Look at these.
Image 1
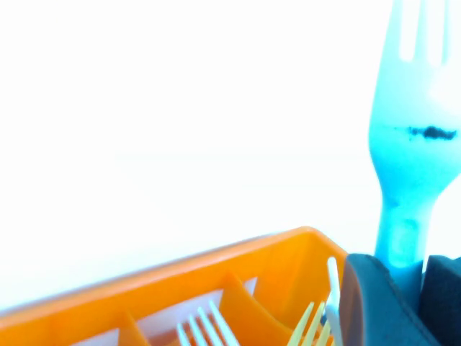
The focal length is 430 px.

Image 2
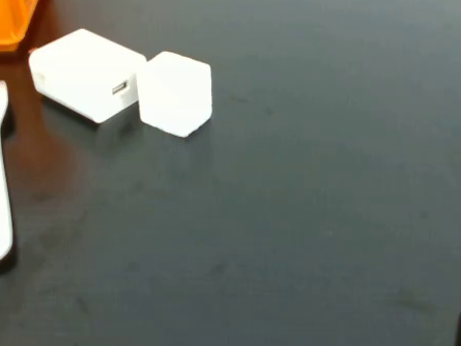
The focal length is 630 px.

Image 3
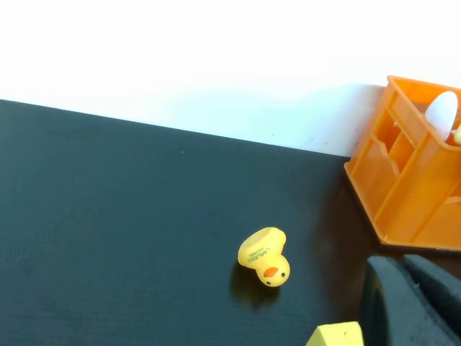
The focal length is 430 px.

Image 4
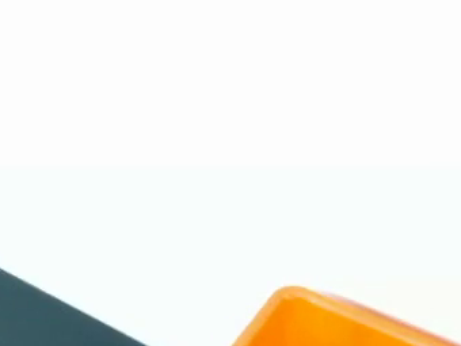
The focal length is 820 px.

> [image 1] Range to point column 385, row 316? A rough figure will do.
8 cm.
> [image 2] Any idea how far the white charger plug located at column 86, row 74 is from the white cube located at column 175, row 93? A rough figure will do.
6 cm.
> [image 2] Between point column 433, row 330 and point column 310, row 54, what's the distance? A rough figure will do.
24 cm.
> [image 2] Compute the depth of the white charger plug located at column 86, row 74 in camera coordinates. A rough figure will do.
37 cm.
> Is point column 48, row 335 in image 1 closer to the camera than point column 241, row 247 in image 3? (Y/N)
Y.
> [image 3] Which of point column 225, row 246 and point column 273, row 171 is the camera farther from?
Point column 273, row 171.
